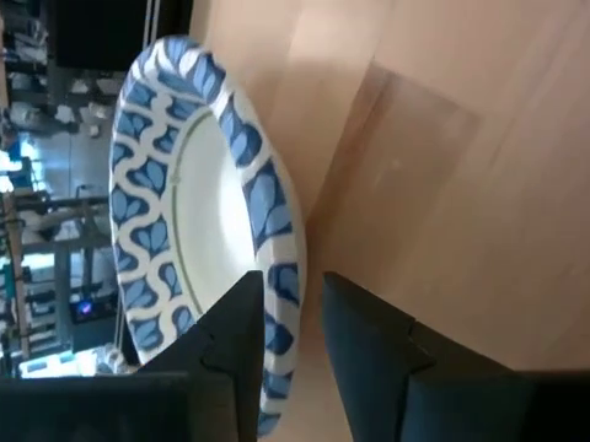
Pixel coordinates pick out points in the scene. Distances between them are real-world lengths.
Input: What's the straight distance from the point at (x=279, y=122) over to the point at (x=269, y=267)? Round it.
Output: About 0.08 m
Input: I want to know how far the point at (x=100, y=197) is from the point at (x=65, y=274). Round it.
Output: About 0.73 m
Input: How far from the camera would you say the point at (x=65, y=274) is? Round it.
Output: About 3.16 m
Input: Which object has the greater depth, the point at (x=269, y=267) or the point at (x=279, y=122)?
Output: The point at (x=279, y=122)
